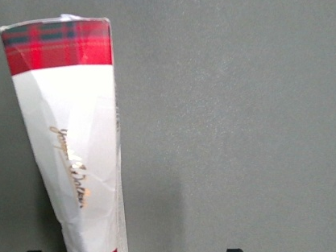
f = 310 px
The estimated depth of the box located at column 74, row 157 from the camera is 11.1 cm.
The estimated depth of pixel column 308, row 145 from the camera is 24.4 cm.
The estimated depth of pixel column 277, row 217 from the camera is 24.2 cm.
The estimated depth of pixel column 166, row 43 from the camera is 22.7 cm.
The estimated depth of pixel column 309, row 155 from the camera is 24.5 cm.
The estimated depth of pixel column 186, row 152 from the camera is 23.0 cm.
